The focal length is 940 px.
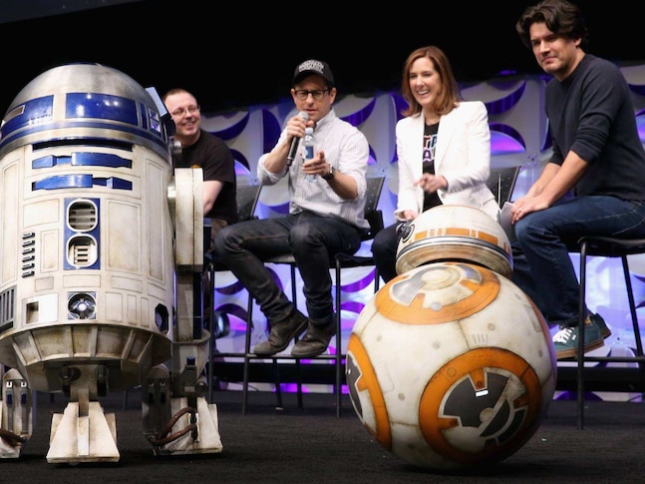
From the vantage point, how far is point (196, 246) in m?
2.52

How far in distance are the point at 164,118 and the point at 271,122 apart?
450cm

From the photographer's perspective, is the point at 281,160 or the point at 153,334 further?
the point at 281,160

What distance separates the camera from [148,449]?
9.31 ft

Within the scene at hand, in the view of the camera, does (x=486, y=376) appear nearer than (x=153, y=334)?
Yes

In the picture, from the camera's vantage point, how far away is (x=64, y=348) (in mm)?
2253

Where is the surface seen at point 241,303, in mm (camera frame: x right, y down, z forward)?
(-602, 461, 7000)

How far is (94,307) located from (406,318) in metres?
0.75

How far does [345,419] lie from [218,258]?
95 cm

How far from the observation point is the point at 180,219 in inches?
98.6

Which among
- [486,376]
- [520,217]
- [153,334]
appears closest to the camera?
[486,376]

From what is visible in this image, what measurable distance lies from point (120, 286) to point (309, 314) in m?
2.00

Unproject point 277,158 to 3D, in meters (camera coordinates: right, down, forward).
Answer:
(-0.20, -0.38, 4.28)

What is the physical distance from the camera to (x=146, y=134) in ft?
8.11

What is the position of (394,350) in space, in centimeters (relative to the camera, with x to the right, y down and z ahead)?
(16, 24, 205)

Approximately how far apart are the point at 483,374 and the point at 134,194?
0.98m

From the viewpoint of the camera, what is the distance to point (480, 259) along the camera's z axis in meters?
2.30

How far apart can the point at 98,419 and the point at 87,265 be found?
38cm

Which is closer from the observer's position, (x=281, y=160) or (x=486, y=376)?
(x=486, y=376)

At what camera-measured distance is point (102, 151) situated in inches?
93.6

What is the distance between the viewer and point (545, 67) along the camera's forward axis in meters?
3.82

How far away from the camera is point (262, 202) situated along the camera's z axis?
275 inches

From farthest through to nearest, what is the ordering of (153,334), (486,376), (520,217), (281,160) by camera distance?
(281,160), (520,217), (153,334), (486,376)
